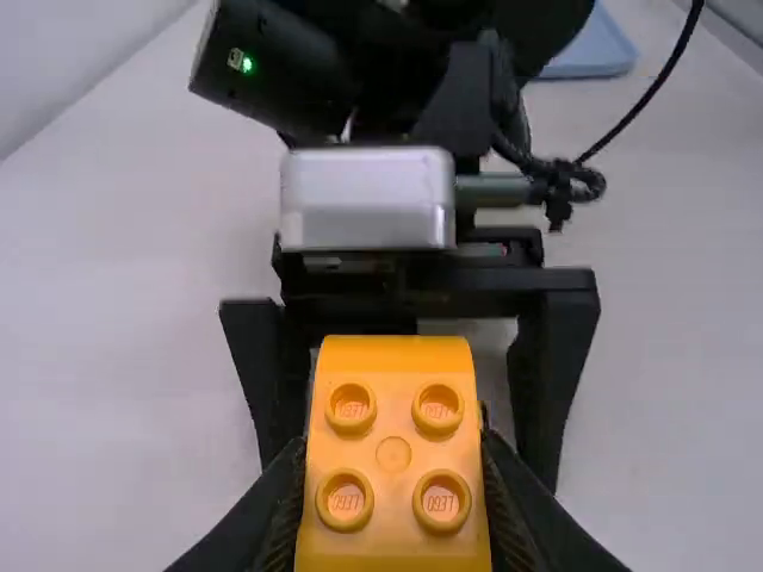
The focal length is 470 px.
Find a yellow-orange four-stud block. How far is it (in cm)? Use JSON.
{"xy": [394, 524], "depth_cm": 7.7}
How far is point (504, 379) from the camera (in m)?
0.215
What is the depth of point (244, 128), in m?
0.412
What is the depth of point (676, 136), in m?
0.352
